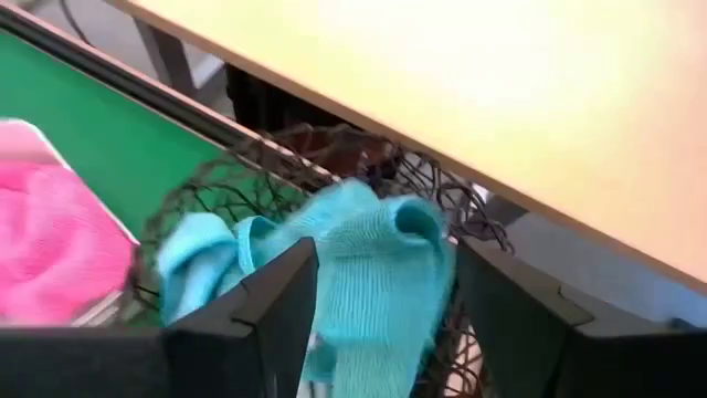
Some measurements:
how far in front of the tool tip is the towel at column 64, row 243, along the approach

13.9 cm along the approach axis.

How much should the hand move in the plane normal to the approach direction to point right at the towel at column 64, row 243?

It's 22.6 cm to the left and 6.9 cm down in the gripper's frame.

